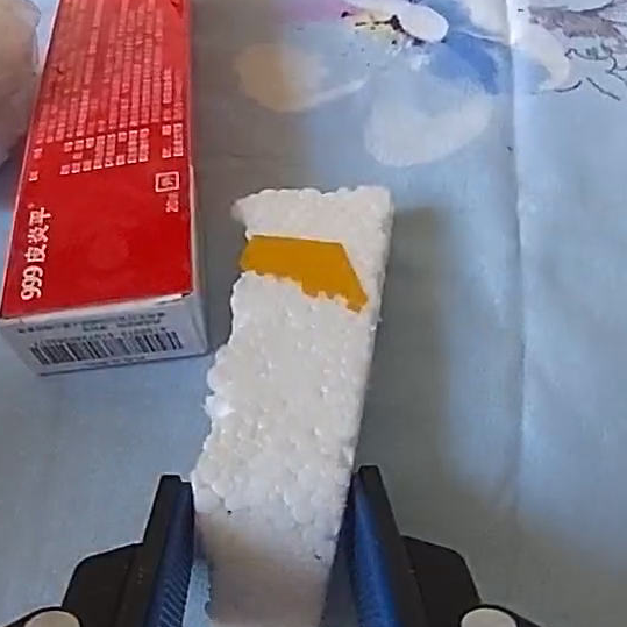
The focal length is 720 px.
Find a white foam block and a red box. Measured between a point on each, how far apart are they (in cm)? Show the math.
White foam block: pixel (286, 378), depth ≈ 12.6 cm
Red box: pixel (105, 221), depth ≈ 14.4 cm
Difference across the image ≈ 4.7 cm
Depth difference = 14.4 - 12.6 = 1.8 cm
Straight-line distance = sqrt(difference across the image^2 + depth difference^2) = sqrt(4.7^2 + 1.8^2) = 5.0 cm
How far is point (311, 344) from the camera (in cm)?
12.9
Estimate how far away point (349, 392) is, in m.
0.124
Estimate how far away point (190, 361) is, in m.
0.149
